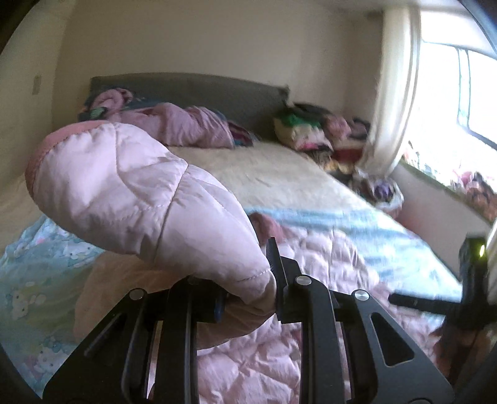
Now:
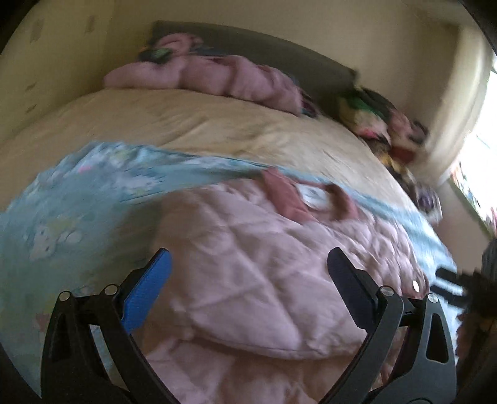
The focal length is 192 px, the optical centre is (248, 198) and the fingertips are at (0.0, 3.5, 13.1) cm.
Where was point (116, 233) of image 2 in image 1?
[68, 292]
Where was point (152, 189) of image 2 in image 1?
[90, 253]
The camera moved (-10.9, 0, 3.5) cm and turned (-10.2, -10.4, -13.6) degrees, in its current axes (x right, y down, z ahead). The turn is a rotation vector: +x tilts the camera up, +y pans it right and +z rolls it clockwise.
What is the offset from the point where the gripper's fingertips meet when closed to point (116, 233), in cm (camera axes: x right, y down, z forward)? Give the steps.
In image 1: (68, 292)
Lens distortion: too large to triangulate
Depth by eye ≈ 23.5 cm
Right of the camera ≈ -19.8 cm
Down from the camera ≈ 5.3 cm
From the fingertips = (right, down, depth) - fingertips = (-19.8, 5.3, 23.5) - (0.0, 3.5, 13.1) = (-19.8, 1.8, 10.4) cm
Is that point where the fingertips would close? no
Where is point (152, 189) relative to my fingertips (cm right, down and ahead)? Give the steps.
In image 1: (90, 253)
Lens distortion: too large to triangulate
Depth by eye ≈ 31.8 cm
Right of the camera ≈ -17.5 cm
Down from the camera ≈ -1.6 cm
From the fingertips = (right, down, depth) - fingertips = (-17.5, -1.6, 31.8) - (0.0, 3.5, 13.1) = (-17.5, -5.1, 18.7) cm
Is that point where the fingertips would close? no
